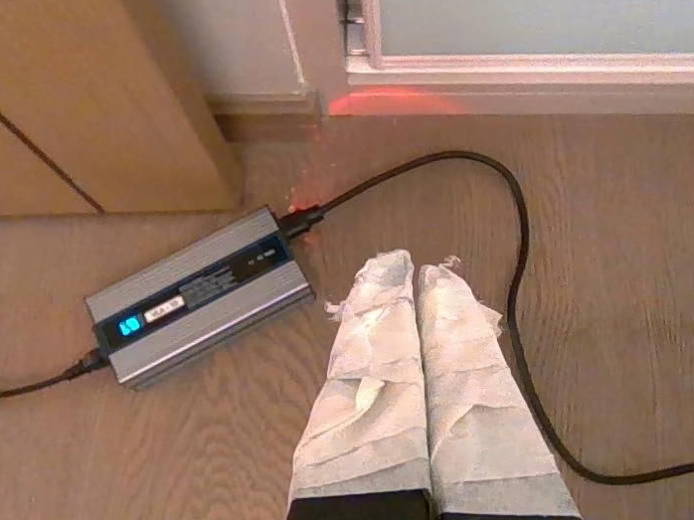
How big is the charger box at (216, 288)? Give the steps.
Real size ≈ 22.6 cm
Edges: (100, 349), (292, 250)
Apparent size = sqrt((292 - 100)^2 + (349 - 250)^2) = 216 px
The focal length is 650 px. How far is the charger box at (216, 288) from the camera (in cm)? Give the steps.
Depth = focal length * real size / apparent size = 650 * 22.6 / 216 = 68.0 cm
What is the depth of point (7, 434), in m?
0.72
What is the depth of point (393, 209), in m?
0.75
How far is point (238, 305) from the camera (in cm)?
68.2
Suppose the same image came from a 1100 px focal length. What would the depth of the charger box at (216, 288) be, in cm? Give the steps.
Depth = focal length * real size / apparent size = 1100 * 22.6 / 216 = 115.1 cm
